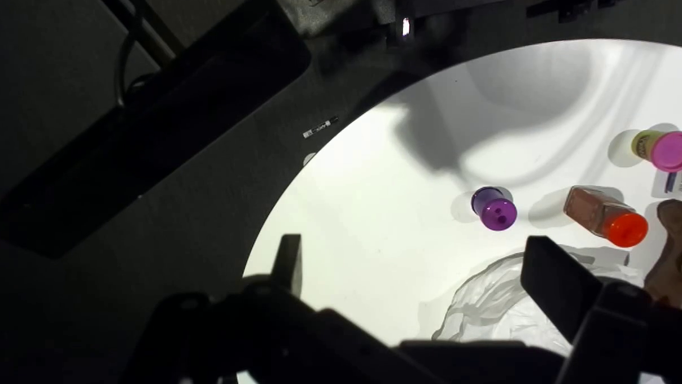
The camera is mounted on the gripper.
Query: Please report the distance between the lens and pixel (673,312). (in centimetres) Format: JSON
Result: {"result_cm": 11.5}
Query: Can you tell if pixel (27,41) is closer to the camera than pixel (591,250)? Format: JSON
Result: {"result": false}
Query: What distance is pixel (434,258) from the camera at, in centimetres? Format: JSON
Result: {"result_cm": 62.0}
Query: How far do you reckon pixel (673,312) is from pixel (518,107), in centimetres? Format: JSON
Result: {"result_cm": 48.0}
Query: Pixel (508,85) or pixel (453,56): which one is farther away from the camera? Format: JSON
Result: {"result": "pixel (453,56)"}
